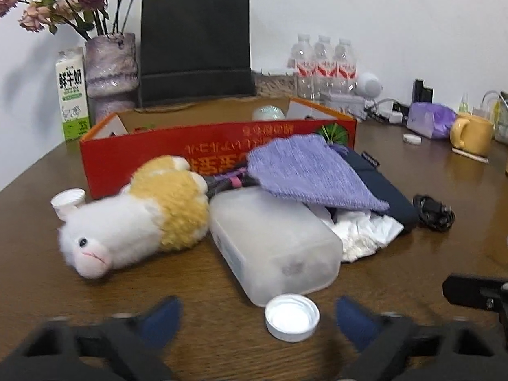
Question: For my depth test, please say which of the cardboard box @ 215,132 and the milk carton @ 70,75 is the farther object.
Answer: the milk carton

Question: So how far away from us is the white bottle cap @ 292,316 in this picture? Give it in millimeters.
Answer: 164 millimeters

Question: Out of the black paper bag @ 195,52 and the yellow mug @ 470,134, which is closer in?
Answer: the yellow mug

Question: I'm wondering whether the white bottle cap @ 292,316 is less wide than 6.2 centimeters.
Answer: yes

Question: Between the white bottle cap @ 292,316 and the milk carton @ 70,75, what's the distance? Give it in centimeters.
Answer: 75.0 centimeters

